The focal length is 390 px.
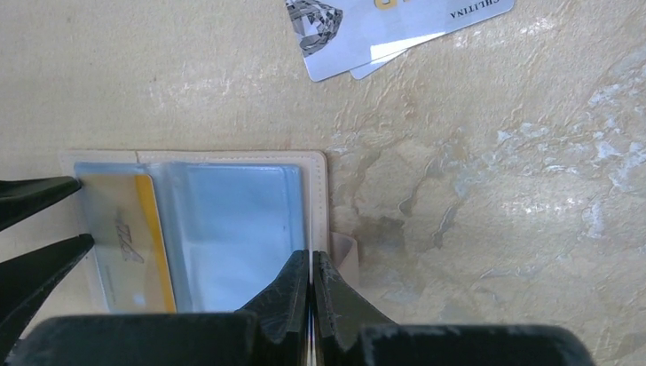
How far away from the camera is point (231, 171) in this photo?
195 millimetres

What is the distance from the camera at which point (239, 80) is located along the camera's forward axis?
7.25 inches

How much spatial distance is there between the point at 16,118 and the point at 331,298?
23.3cm

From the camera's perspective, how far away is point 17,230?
0.246 metres

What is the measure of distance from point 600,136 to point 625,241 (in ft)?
0.152

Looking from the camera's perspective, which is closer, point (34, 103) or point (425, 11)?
point (425, 11)

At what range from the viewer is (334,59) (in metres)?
0.171

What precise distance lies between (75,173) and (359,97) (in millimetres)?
171

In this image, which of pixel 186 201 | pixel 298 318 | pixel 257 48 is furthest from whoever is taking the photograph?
pixel 186 201

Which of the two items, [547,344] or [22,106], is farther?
[22,106]

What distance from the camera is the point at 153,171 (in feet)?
0.677

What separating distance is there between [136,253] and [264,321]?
17.5 centimetres

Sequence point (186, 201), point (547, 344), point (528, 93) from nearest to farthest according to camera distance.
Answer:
point (547, 344) < point (528, 93) < point (186, 201)

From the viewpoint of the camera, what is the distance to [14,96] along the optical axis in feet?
0.718

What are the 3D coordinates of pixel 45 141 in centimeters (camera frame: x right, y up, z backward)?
(-16.2, 2.4, -22.1)

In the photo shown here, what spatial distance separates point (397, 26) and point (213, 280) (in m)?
0.159

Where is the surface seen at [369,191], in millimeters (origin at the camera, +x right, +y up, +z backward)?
(22, -4, -182)

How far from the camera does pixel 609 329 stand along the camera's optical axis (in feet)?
0.561

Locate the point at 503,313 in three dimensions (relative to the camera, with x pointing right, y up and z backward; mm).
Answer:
(86, -62, -181)

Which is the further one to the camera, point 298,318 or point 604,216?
point 604,216

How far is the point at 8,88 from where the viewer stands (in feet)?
0.716

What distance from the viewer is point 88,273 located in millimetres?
239

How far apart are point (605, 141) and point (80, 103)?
253 mm
